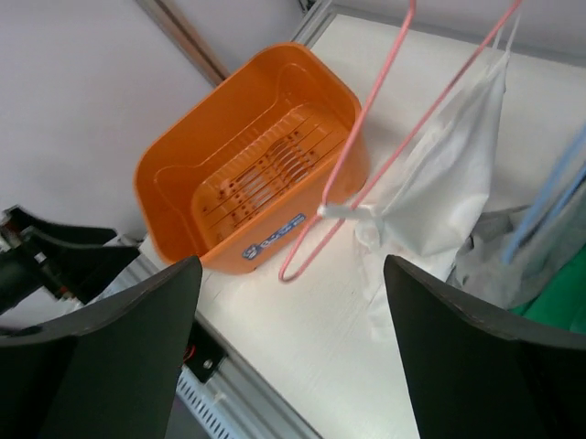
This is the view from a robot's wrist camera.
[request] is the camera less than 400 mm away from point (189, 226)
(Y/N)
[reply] N.
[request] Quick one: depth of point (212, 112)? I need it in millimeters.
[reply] 658 mm.
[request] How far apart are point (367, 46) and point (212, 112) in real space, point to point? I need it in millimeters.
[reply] 363 mm.
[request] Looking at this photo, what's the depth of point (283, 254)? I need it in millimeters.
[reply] 658 mm.
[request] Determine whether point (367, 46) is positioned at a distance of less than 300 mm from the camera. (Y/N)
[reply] N.
